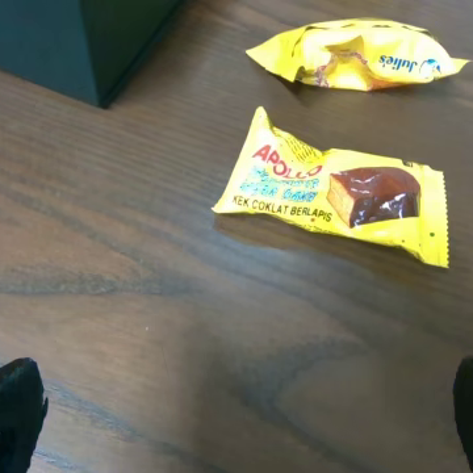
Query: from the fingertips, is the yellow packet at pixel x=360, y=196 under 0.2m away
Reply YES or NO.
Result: YES
